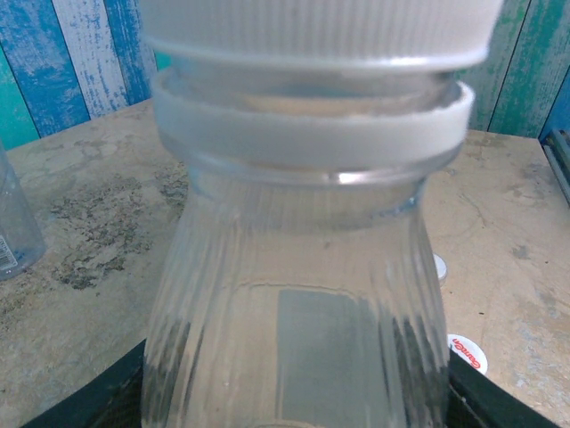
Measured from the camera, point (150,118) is 0.61 meters away.
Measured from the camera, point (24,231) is 0.28 meters away.
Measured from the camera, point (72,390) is 0.20 meters away.
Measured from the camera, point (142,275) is 0.28 meters away.
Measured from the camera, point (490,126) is 0.62 meters away.
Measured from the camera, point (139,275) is 0.28 meters away.
